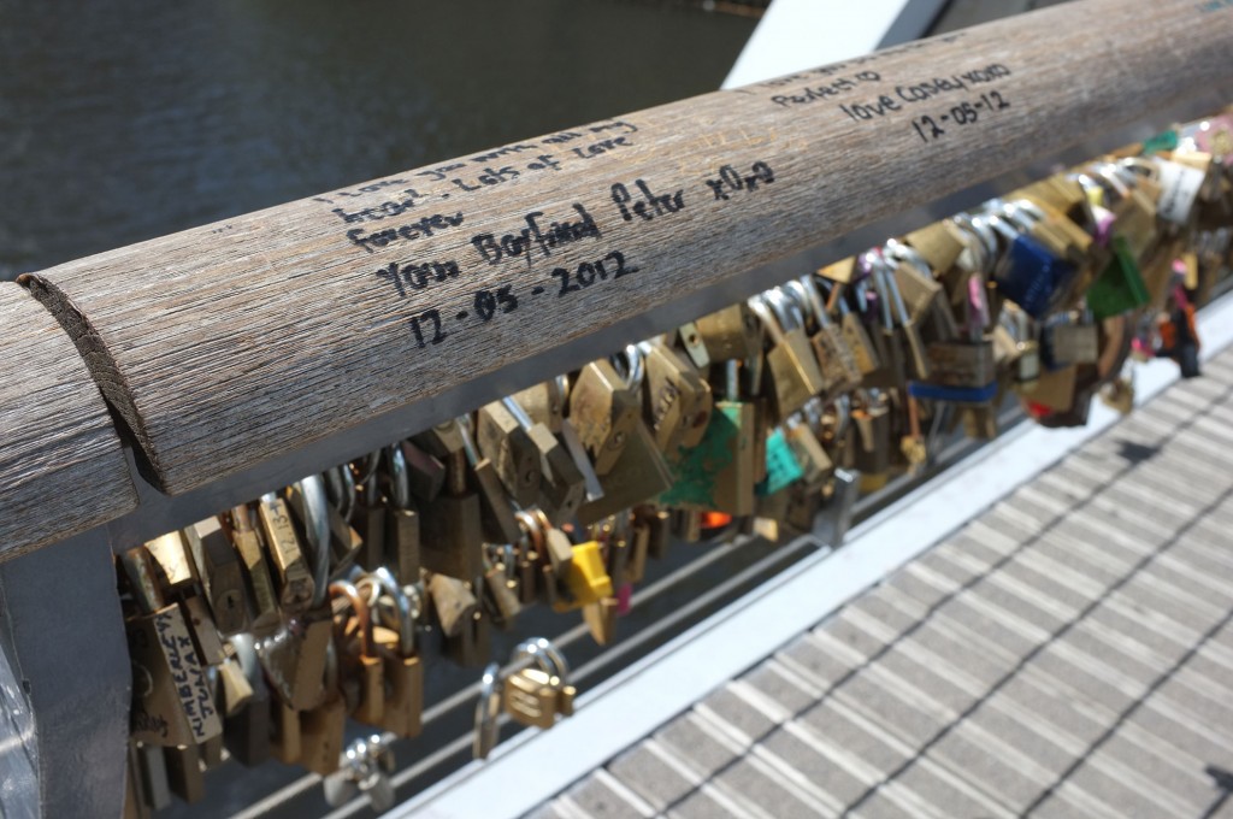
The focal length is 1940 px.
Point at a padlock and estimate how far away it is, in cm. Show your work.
Pixel: (312, 624)
Edge pixels: (295, 708), (314, 476)
Apparent size = sqrt((314 - 295)**2 + (708 - 476)**2) = 233 px
Physical size ~ 9.9 cm
Distance = focal length * physical size / apparent size = 1940 * 9.9 / 233 = 82.4 cm
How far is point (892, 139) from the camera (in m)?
0.78
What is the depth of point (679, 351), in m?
0.88
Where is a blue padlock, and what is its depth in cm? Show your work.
Pixel: (1028, 269)
Edge pixels: (990, 213), (1050, 305)
Apparent size = sqrt((1050 - 990)**2 + (305 - 213)**2) = 110 px
Physical size ~ 6.0 cm
Distance = focal length * physical size / apparent size = 1940 * 6.0 / 110 = 105.8 cm
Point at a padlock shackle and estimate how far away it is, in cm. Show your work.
Pixel: (316, 532)
Edge pixels: (311, 475), (322, 602)
Apparent size = sqrt((322 - 311)**2 + (602 - 475)**2) = 127 px
Physical size ~ 4.9 cm
Distance = focal length * physical size / apparent size = 1940 * 4.9 / 127 = 74.9 cm
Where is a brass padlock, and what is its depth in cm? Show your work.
Pixel: (165, 665)
Edge pixels: (136, 549), (183, 744)
Apparent size = sqrt((183 - 136)**2 + (744 - 549)**2) = 201 px
Physical size ~ 7.6 cm
Distance = focal length * physical size / apparent size = 1940 * 7.6 / 201 = 73.4 cm
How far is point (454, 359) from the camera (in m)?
0.64
